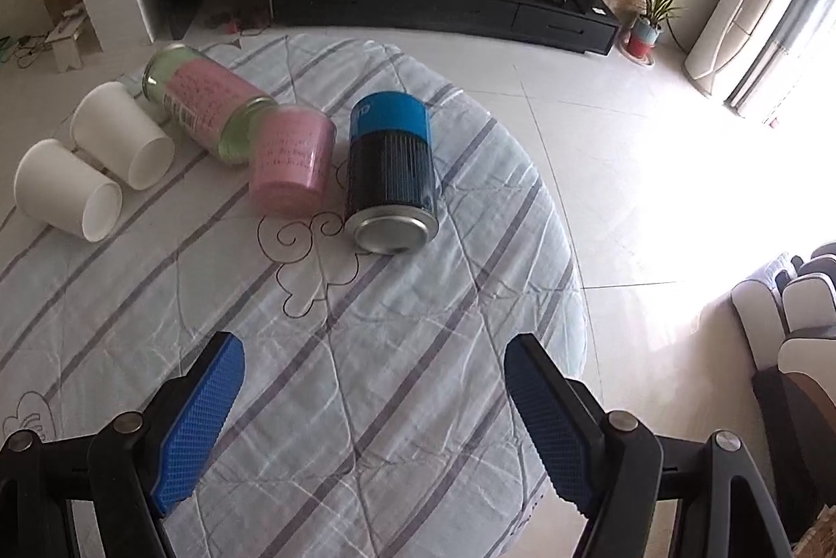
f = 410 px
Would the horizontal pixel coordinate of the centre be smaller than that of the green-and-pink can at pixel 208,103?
no

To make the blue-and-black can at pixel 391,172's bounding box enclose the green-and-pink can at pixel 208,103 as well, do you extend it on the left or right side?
left

